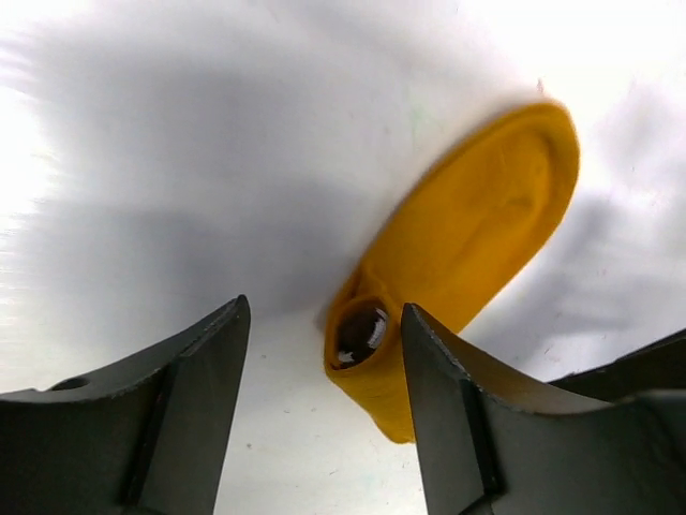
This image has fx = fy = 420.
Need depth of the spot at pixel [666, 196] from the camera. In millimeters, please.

261

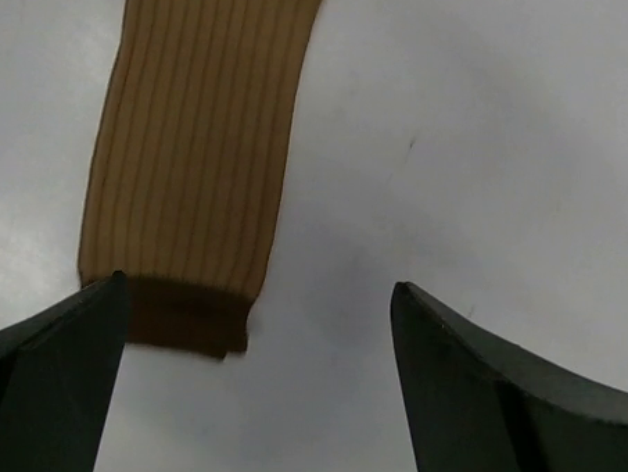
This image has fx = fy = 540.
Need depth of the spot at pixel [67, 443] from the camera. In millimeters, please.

106

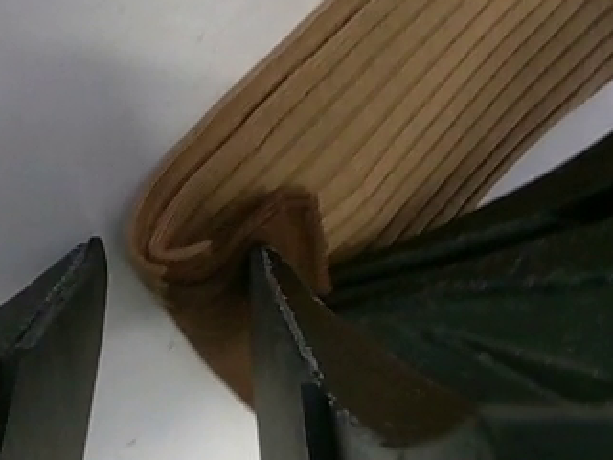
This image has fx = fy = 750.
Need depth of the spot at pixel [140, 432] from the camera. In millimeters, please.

184

